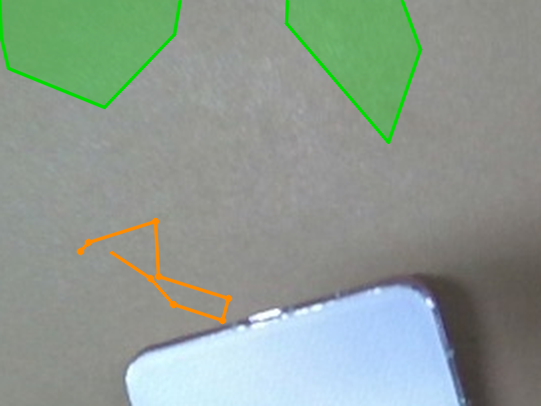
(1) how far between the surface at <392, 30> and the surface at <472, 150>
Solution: They're about 1.3in apart.
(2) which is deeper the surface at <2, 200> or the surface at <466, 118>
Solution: the surface at <2, 200>
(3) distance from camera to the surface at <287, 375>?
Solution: It's about 6.7in away.
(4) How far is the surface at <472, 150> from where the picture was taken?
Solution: Roughly 6.8in.
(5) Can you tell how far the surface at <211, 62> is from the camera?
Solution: Looks like 7.5in.
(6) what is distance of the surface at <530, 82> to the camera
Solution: 6.6in, roughly.
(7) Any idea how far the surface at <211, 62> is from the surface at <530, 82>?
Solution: 3.0in
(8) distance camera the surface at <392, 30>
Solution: That's 7.0in.
